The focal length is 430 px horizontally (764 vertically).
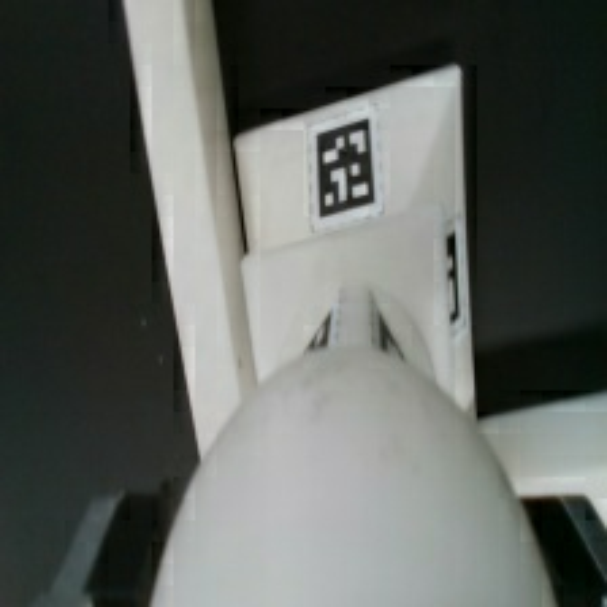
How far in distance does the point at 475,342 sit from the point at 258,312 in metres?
0.105

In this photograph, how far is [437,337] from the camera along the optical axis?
0.381 feet

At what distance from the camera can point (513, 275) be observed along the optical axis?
174 millimetres

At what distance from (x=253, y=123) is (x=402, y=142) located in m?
0.062

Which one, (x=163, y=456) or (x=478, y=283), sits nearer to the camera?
(x=478, y=283)

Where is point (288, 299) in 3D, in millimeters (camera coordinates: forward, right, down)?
(119, -5, 0)

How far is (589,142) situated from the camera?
162 mm

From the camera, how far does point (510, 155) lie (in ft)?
0.546

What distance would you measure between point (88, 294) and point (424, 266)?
161 millimetres

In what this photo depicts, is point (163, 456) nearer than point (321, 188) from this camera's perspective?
No

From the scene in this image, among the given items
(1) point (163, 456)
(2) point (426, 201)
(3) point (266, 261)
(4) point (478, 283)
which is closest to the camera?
(3) point (266, 261)

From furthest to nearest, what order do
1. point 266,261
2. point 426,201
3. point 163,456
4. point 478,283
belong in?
point 163,456 > point 478,283 > point 426,201 > point 266,261

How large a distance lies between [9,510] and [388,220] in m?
0.233

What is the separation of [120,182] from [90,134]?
0.017 metres

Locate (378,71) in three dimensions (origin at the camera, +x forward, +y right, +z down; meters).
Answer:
(0.167, 0.027, -0.050)

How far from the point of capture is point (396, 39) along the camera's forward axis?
0.164 m

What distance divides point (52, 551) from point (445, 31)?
24.5cm

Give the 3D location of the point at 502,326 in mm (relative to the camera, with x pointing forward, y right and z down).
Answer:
(179, 81, 7)

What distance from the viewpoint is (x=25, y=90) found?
0.615 feet

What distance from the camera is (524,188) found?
6.61 inches

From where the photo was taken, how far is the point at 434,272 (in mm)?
113

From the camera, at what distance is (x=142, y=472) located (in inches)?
8.53

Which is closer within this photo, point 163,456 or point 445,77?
point 445,77
